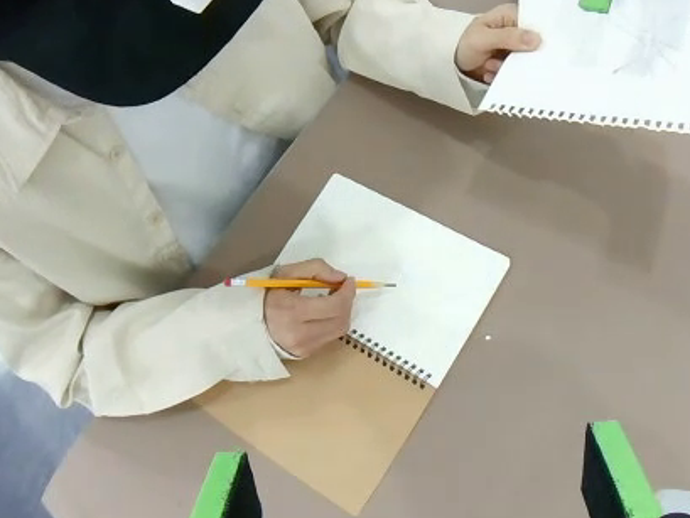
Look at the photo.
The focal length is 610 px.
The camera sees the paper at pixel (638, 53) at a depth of 38.9 centimeters.
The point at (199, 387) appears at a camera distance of 54.9 centimeters.
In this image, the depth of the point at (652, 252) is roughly 53.7 centimeters.
